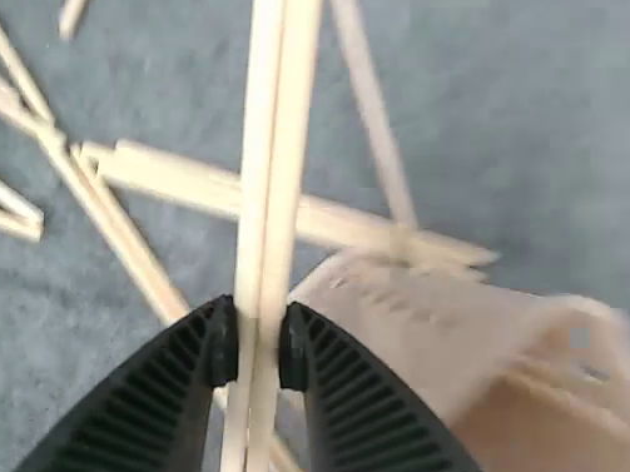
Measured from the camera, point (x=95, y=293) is 25 centimeters away.
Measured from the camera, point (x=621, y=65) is 30 centimeters away.
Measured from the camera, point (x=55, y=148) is 24 centimeters away.
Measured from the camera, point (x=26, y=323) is 24 centimeters away.
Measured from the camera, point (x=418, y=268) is 28 centimeters away.
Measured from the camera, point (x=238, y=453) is 14 centimeters away.
